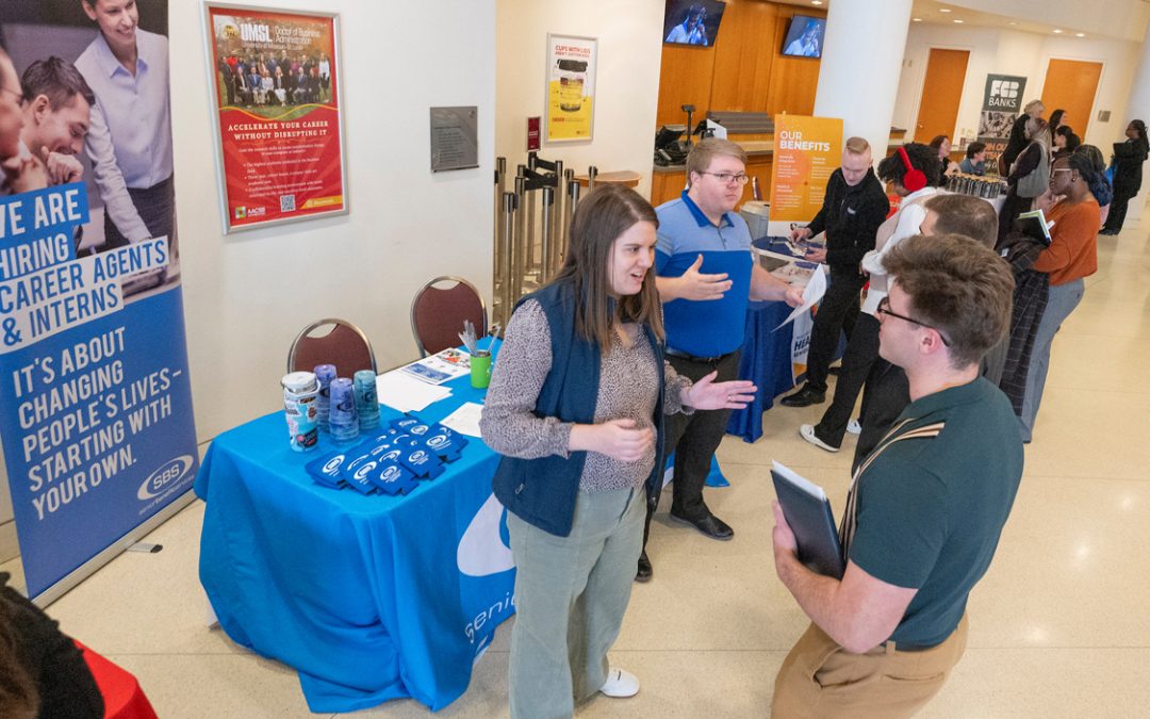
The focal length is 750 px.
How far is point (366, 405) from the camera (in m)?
2.465
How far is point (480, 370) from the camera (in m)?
2.814
